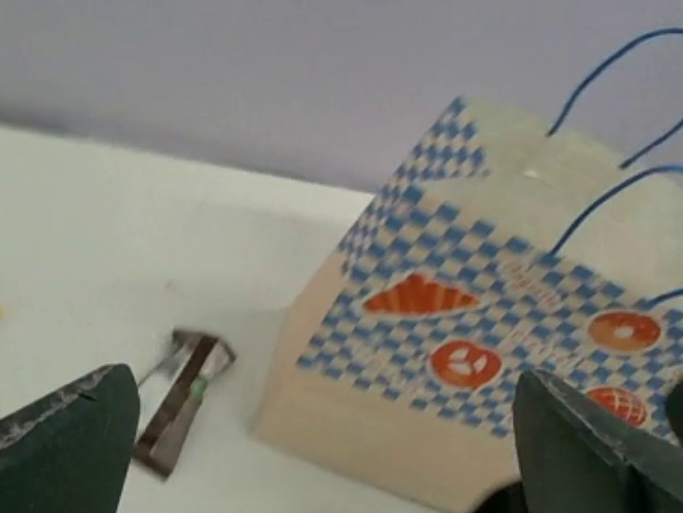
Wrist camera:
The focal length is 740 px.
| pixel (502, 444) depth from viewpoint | 55.8 cm |
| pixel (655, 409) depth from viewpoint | 51.3 cm |
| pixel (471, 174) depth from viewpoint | 47.0 cm |
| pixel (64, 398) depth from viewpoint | 12.1 cm |
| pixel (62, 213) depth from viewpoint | 65.1 cm |
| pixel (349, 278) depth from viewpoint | 46.9 cm |
